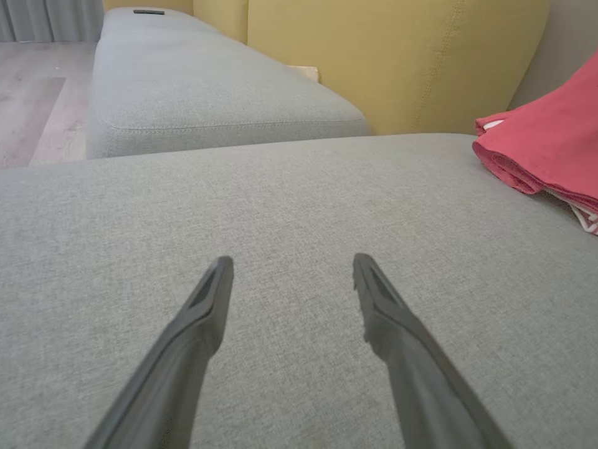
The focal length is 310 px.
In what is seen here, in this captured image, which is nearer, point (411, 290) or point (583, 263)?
point (411, 290)

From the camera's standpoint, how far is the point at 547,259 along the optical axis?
9.59 inches

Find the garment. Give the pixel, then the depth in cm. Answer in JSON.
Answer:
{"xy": [578, 124], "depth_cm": 32.5}

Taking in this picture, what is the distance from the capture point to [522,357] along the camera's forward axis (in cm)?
16.8

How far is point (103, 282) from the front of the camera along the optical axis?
6.44 inches

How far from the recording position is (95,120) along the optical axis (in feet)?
1.658

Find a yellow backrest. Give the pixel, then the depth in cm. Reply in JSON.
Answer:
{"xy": [391, 56], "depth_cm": 66.8}

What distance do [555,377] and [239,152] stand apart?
1.057ft

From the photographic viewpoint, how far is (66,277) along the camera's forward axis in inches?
6.39

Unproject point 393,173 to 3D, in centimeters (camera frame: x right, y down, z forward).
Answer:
(10.0, -5.4, 32.8)

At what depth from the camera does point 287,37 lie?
1070 mm

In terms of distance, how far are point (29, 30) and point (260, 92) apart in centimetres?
337.8

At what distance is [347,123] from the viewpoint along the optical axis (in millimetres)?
649

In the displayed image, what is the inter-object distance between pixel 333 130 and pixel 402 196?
0.384 metres

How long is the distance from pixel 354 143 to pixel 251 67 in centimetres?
49.9

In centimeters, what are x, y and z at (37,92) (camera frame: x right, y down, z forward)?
(-137.6, -69.6, 153.5)

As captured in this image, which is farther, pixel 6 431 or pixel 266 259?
pixel 266 259

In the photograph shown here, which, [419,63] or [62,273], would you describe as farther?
[419,63]

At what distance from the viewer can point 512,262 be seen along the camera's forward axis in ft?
0.758
